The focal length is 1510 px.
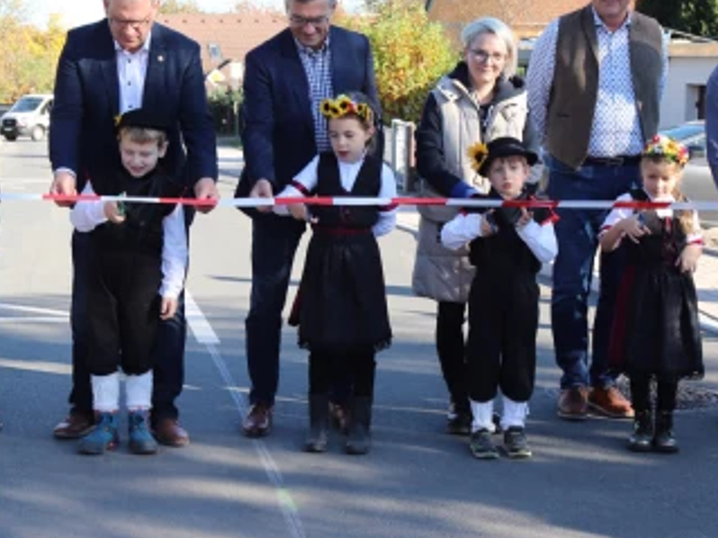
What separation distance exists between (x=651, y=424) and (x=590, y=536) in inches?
60.8

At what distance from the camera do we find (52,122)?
6.97 m

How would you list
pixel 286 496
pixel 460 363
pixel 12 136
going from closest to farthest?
pixel 286 496 < pixel 460 363 < pixel 12 136

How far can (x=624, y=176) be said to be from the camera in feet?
25.4

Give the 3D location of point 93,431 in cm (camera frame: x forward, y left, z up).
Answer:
(685, 122, -75)

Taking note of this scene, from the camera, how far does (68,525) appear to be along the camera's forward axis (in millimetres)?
5644

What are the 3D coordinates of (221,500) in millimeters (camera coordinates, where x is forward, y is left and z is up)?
(6045, 552, -933)

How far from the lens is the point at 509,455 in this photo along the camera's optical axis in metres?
6.89

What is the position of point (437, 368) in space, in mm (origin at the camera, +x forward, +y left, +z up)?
(9232, -468, -599)

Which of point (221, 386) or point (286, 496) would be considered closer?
point (286, 496)

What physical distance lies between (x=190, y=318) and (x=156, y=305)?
420 centimetres

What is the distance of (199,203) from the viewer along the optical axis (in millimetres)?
6764

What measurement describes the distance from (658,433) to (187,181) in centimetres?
243

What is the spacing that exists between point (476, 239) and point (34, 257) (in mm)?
9663

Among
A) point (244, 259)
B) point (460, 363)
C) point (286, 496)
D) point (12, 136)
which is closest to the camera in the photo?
point (286, 496)

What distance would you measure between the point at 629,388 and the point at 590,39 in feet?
6.37

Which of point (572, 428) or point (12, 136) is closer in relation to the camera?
point (572, 428)

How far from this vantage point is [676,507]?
242 inches

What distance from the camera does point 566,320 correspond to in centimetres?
784

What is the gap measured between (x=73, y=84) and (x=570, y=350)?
9.47ft

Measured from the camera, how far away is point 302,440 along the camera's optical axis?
23.5 feet

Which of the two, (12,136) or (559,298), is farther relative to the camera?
(12,136)

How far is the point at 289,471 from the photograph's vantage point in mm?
6553
